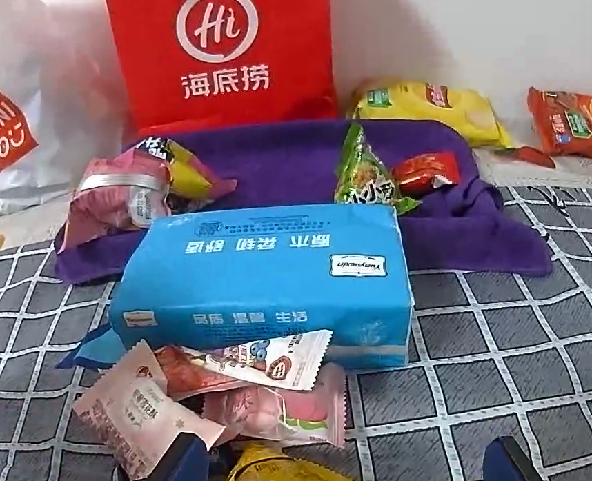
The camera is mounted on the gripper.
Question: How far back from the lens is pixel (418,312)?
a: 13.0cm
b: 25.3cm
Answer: b: 25.3cm

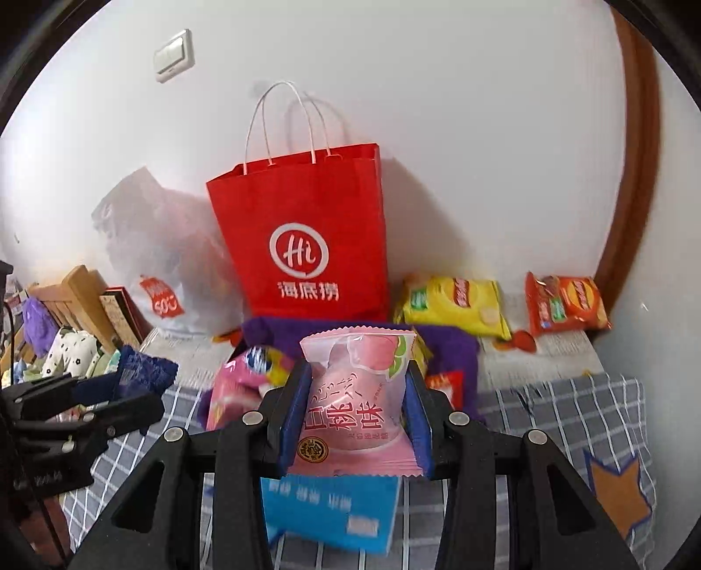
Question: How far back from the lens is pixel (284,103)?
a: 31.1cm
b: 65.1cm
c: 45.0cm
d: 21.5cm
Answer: a: 31.1cm

